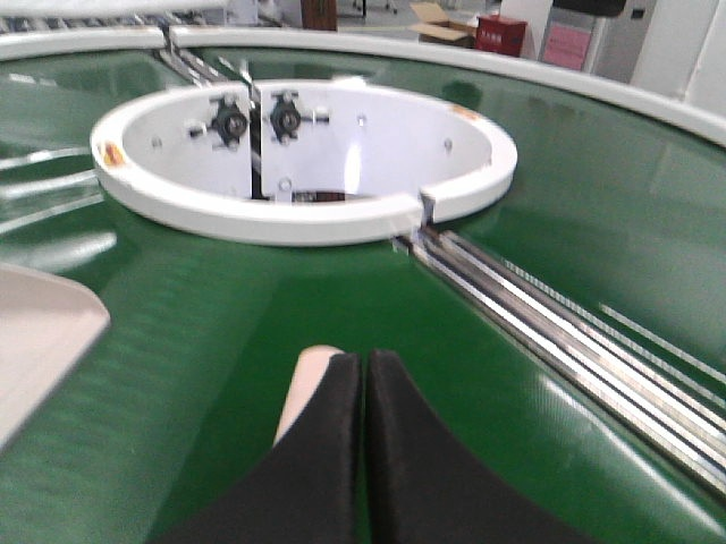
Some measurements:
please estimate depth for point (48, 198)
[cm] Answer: roughly 69.7 cm
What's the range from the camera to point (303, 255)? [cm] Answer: roughly 62.9 cm
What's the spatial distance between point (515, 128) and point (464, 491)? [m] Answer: roughly 1.146 m
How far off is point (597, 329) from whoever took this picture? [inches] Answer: roughly 22.2 in
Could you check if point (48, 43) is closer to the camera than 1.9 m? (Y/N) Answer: Y
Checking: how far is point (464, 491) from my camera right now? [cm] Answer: roughly 6.8 cm
